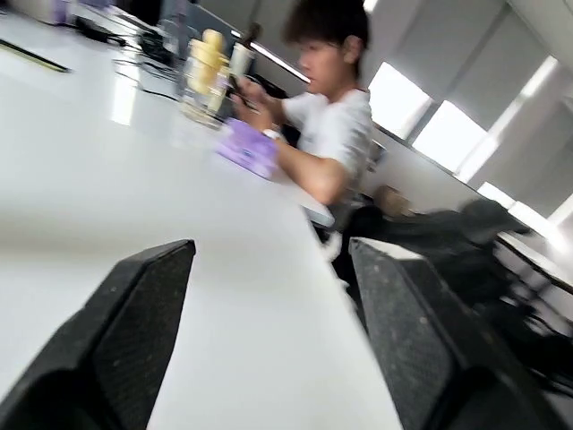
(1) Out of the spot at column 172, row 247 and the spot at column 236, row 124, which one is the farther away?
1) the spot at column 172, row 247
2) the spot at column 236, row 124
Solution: 2
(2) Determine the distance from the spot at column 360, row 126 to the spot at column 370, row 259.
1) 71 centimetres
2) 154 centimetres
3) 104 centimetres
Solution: 1
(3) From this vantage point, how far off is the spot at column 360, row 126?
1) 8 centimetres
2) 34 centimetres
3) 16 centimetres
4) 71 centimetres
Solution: 4
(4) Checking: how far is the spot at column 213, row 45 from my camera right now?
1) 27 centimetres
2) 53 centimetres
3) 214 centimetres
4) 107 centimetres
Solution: 2
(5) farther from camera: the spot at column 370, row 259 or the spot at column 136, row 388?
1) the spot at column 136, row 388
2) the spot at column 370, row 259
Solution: 2
